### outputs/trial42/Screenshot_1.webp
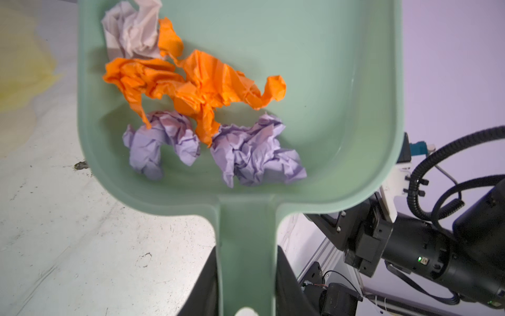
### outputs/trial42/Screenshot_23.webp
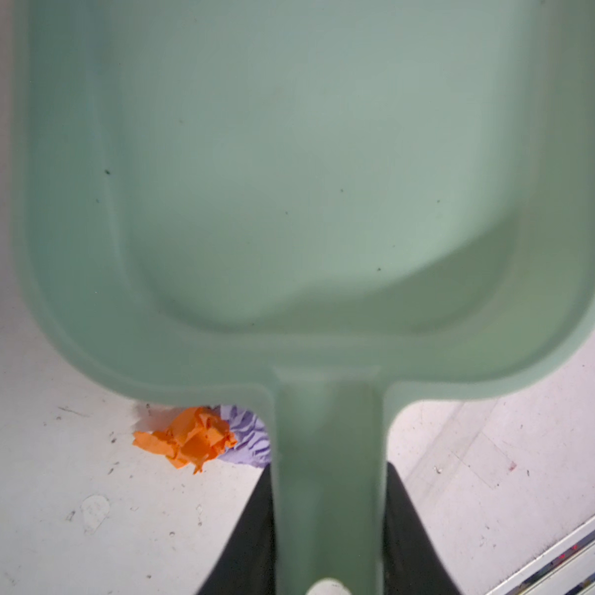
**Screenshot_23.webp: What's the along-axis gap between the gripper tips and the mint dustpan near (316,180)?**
It's 0.042m.

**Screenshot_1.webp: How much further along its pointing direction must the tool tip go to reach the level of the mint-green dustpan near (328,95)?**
It's 0.038m.

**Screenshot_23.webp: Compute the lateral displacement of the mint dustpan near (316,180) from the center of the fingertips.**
It comes to 0.003m to the left.

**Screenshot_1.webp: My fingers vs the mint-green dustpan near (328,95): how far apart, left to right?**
0.045m to the right or so.

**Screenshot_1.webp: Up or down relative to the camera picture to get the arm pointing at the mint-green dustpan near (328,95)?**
Move up in the image.

